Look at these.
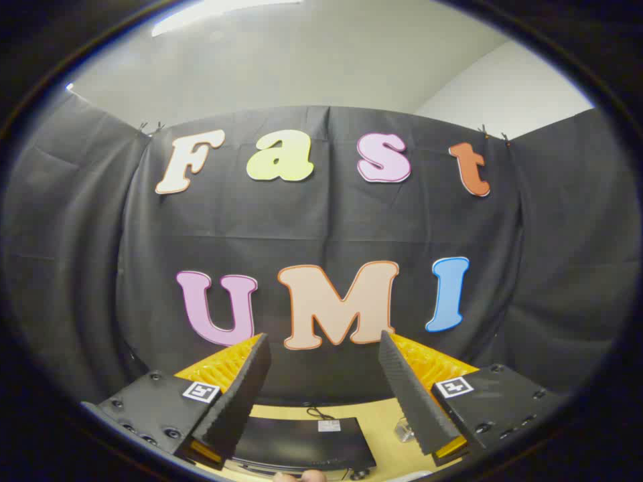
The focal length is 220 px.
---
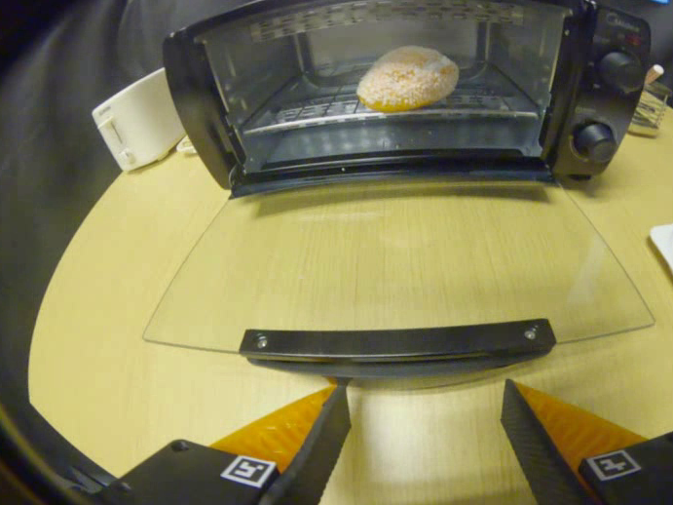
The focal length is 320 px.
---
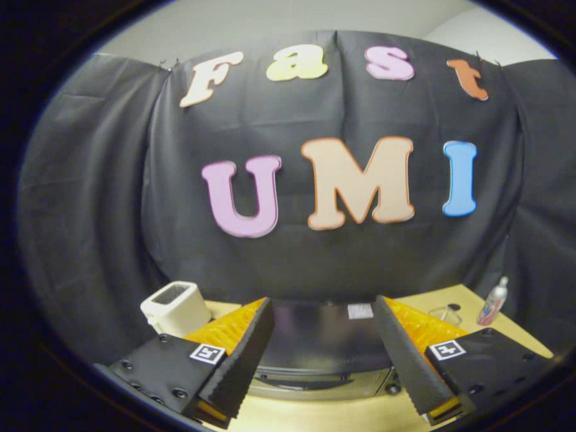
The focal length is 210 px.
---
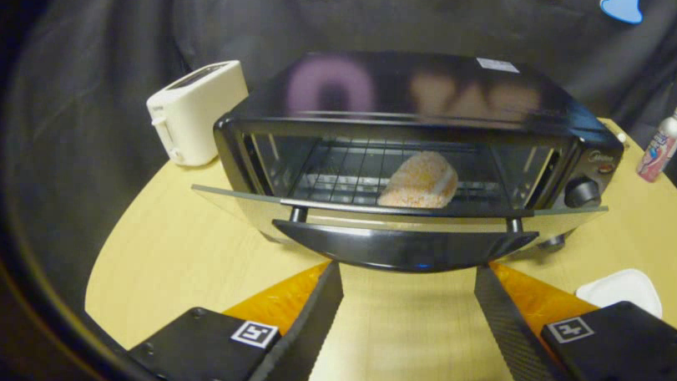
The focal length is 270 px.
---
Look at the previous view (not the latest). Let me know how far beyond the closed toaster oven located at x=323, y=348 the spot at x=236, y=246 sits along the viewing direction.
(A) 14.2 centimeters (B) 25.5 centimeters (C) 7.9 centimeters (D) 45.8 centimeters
(D) 45.8 centimeters
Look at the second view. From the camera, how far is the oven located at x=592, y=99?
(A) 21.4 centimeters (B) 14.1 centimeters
(B) 14.1 centimeters
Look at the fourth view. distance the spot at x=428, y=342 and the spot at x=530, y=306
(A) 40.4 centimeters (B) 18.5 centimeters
(B) 18.5 centimeters
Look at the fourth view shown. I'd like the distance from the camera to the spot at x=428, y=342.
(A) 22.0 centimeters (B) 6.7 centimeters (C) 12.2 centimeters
(A) 22.0 centimeters
